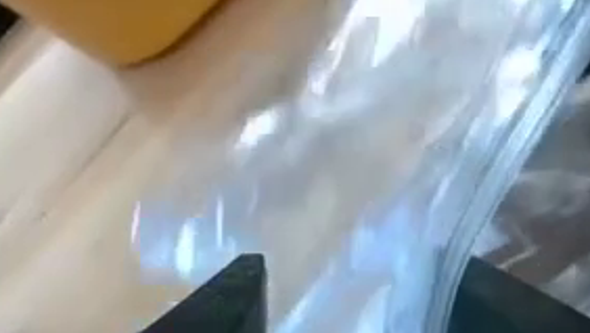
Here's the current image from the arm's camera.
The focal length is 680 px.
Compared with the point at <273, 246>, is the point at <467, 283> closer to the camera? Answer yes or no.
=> Yes
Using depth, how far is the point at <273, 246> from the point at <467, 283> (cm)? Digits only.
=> 16.0
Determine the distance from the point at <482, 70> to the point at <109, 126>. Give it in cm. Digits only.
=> 18.3
